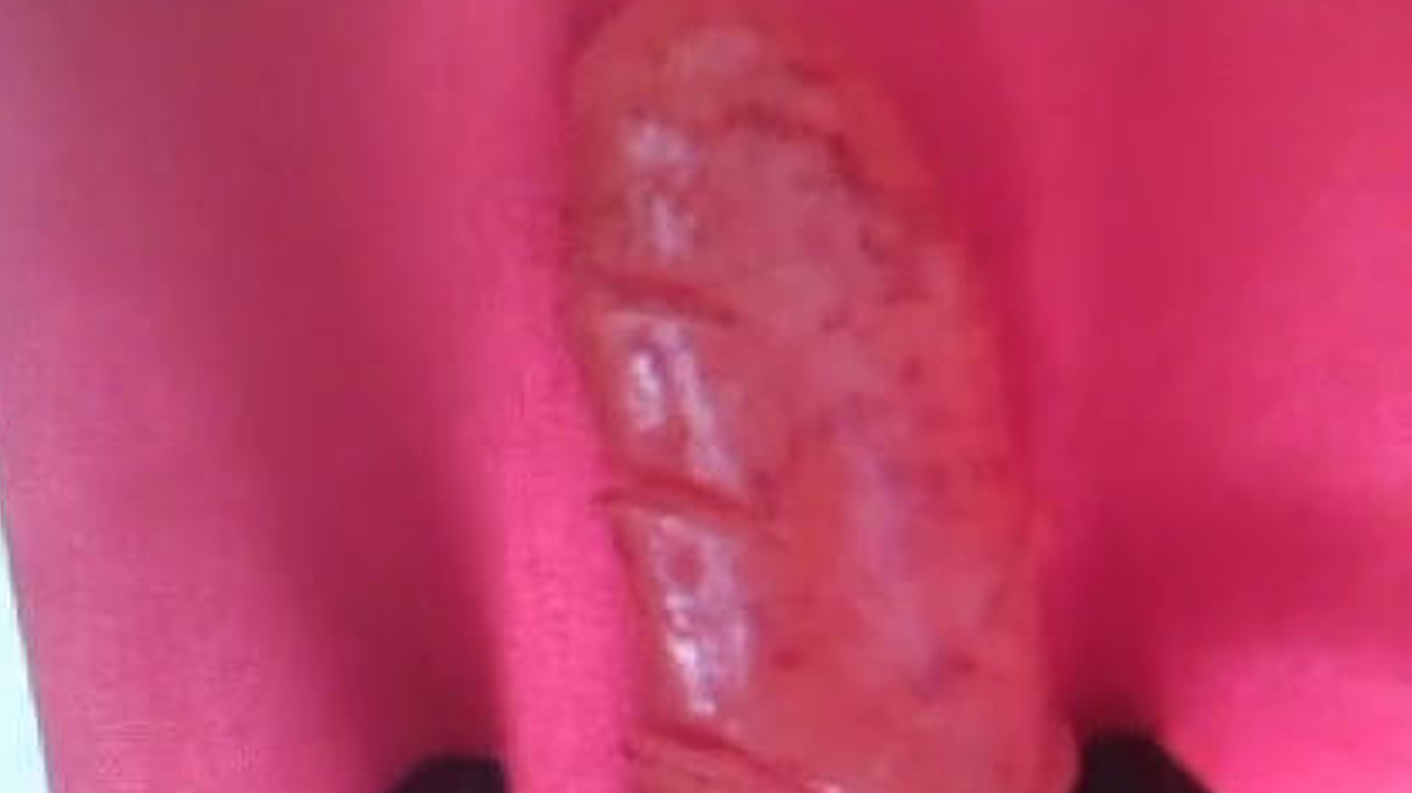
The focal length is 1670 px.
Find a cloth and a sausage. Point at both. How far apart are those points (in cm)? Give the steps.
Cloth: at (1369, 32), depth ≈ 11.2 cm
Sausage: at (855, 760), depth ≈ 10.5 cm
Difference across the image ≈ 5.8 cm
Depth difference = 11.2 - 10.5 = 0.7 cm
Distance = sqrt(difference across the image^2 + depth difference^2) = sqrt(5.8^2 + 0.7^2) = 5.8 cm
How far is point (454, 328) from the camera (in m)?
0.122
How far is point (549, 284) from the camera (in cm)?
11.9
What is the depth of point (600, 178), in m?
0.106
